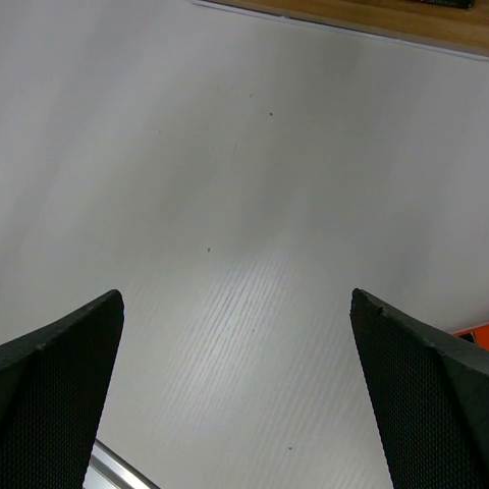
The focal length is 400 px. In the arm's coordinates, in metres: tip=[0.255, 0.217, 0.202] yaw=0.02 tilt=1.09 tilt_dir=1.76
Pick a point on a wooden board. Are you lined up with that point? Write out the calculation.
Wooden board: pixel (473, 31)
Where the gripper would land, going straight down: (310, 313)
Gap right in the image ≈ 0.140 m
Gap up in the image ≈ 0.215 m
Image right, in the arm's axes = (cos(yaw), sin(yaw)) = (cos(0.02), sin(0.02)) = (1.000, 0.020)
Image up, in the arm's axes = (-sin(yaw), cos(yaw)) = (-0.020, 1.000)
Move = gap right × image right + gap up × image up = 0.140 × (1.000, 0.020) + 0.215 × (-0.020, 1.000) = (0.136, 0.218) m
New position = tip + move = (0.255, 0.217) + (0.136, 0.218) = (0.391, 0.435) m
Distance to move = √(0.136² + 0.218²) = 0.257 m
Lined up (within 0.02 m)? 0.257 ≥ 0.02, so no
